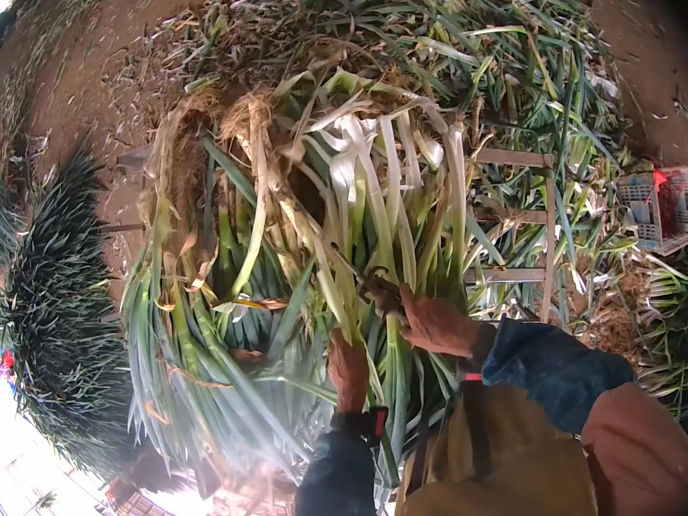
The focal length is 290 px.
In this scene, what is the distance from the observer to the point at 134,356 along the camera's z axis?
478 mm

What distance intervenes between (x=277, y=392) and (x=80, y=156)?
6.195ft

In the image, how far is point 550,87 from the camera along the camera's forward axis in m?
0.756

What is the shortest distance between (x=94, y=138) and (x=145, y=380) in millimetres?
1624

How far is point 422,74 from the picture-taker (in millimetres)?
719

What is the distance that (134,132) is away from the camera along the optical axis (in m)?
1.160

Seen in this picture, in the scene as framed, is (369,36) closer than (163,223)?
No

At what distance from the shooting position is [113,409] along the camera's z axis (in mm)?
1105

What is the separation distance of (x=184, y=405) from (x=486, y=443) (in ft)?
1.985

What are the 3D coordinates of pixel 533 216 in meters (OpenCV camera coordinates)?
(0.555, -0.127, 0.720)

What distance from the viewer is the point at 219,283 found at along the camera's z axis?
1.863 ft

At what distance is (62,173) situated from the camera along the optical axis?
4.081 ft

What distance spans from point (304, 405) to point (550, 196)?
0.903m

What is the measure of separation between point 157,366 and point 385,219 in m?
0.597

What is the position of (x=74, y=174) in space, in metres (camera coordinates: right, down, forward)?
(-1.704, -0.584, 1.229)

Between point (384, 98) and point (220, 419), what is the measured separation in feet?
2.777

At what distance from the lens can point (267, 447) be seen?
59.1 centimetres

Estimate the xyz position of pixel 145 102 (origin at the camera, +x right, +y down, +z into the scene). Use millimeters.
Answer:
(-1017, -855, 1131)

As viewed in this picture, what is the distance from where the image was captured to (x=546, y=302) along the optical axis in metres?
0.744
